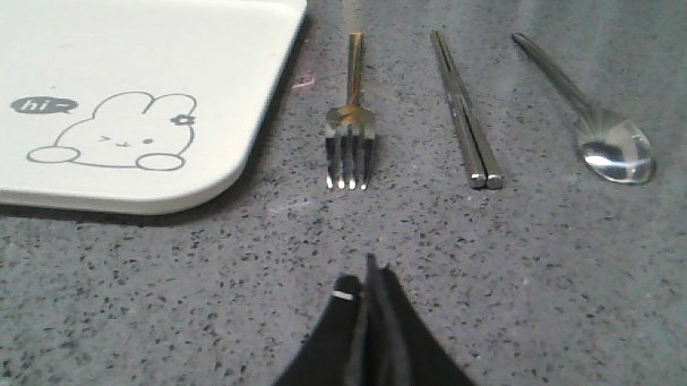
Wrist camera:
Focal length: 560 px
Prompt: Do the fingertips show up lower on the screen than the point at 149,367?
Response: No.

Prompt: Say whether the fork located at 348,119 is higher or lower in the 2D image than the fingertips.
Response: Higher.

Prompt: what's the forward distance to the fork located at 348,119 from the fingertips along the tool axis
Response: About 15.1 cm.

